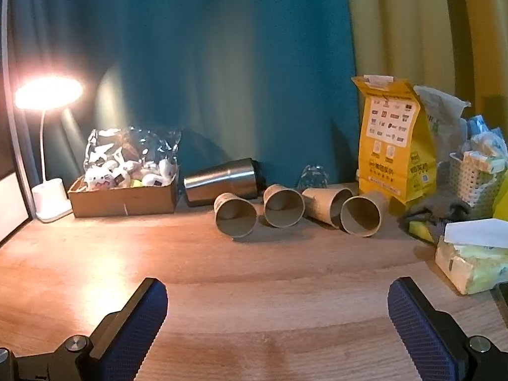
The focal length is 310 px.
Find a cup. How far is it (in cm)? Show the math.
Pixel: (236, 215)
Endpoints: (224, 233), (242, 198)
Span in the image = √((242 - 224)² + (233 - 198)²) = 39 px
True span ≈ 7.0 cm
Distance from the camera = focal length · true span / span in the image = 310 · 7.0 / 39 = 55.6 cm
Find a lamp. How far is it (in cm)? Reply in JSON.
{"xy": [45, 94], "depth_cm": 51.9}
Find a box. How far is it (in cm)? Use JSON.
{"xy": [117, 202], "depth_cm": 59.9}
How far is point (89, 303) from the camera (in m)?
0.379
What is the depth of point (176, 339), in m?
0.338
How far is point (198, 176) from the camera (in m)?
0.639
